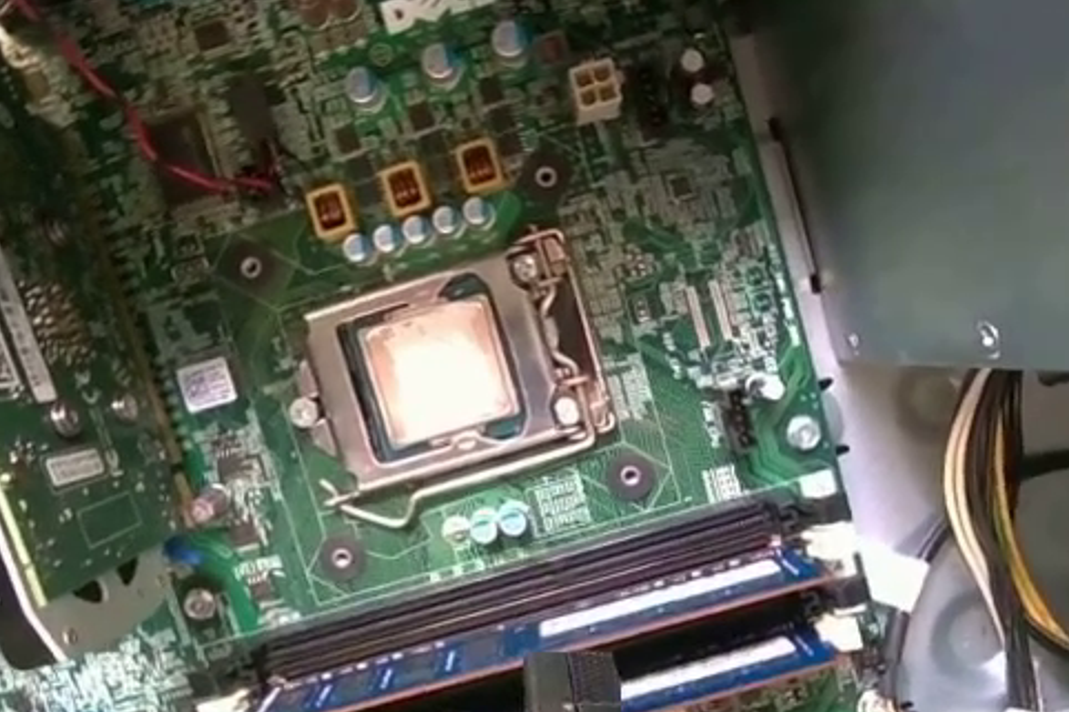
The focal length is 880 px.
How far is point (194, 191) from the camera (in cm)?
21.1
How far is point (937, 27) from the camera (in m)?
0.135
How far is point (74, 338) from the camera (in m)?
0.184
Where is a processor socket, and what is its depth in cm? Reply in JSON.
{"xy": [444, 373], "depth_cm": 21.1}
